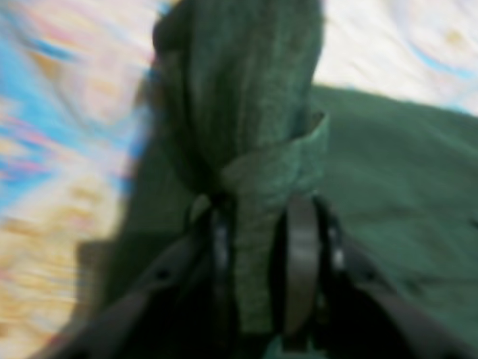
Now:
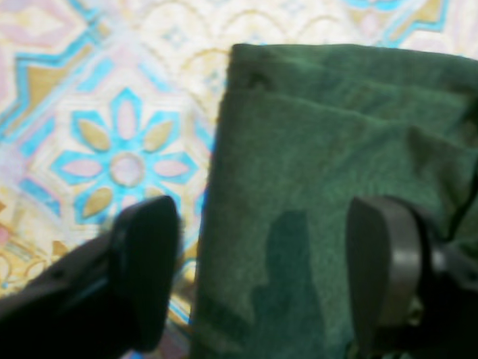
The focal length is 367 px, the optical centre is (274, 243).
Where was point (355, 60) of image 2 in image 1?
[435, 116]
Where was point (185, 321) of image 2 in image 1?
hidden
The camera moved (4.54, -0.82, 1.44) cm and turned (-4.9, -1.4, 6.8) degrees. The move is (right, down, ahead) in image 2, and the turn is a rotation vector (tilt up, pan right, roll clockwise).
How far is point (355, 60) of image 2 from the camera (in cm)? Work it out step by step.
Same point in image 1: (435, 116)
Lens distortion: small
Without the rotation = (435, 116) rotated by (4.9, 1.4, -6.8) degrees = (433, 58)
Parallax in x = 433 - 355 = 78 px
Pixels from centre = 433 - 274 = 159 px
Depth = (focal length * move right - pixels from centre * move ahead) / parallax = (367 * 4.54 - 159 * 1.44) / 78 = (1666.18 - 228.96) / 78 = 1437.22 / 78 = 18.4 cm
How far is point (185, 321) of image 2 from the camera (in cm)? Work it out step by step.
Same point in image 1: hidden, so can't triangulate
Depth ≈ 20.3 cm
